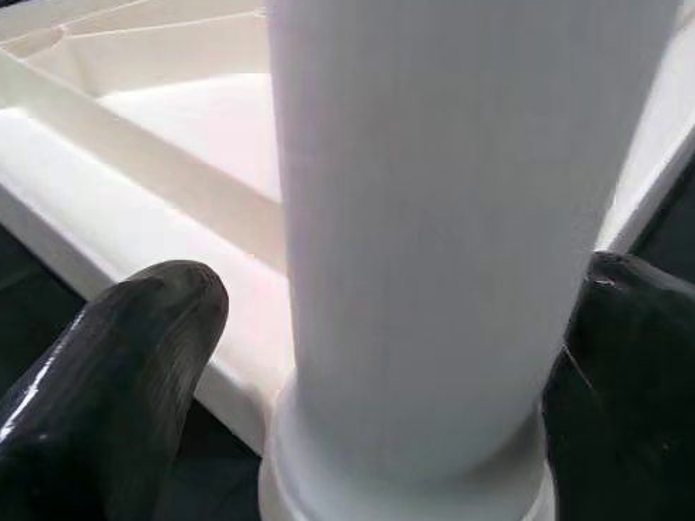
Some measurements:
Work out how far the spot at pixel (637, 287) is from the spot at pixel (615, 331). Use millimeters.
7 millimeters
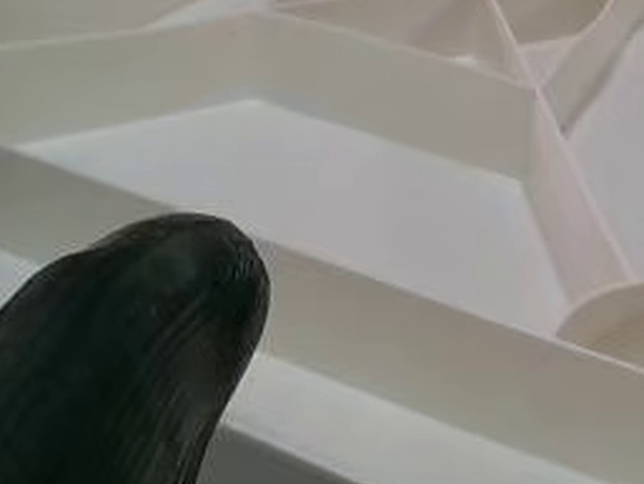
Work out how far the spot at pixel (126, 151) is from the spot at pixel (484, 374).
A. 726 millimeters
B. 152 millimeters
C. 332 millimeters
B. 152 millimeters
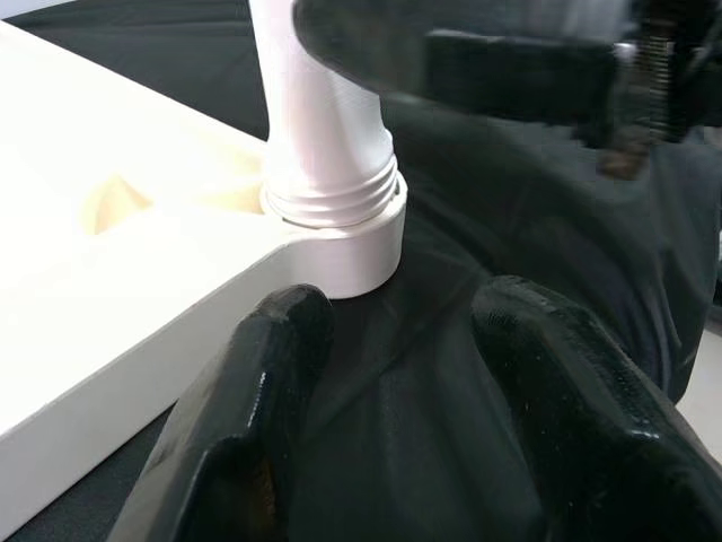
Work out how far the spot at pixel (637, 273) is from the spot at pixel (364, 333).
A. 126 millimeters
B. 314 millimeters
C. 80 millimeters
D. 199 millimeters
A. 126 millimeters
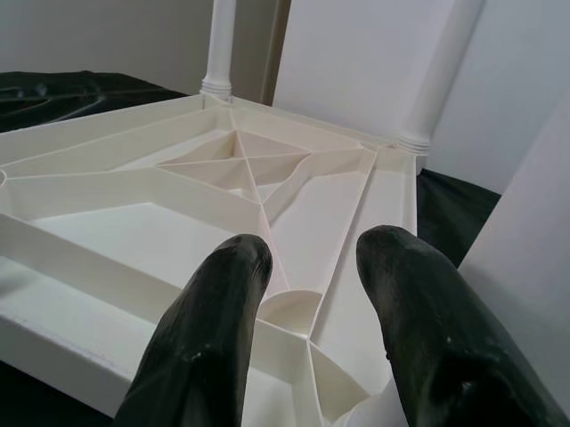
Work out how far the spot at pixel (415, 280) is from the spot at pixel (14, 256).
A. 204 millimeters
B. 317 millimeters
A. 204 millimeters
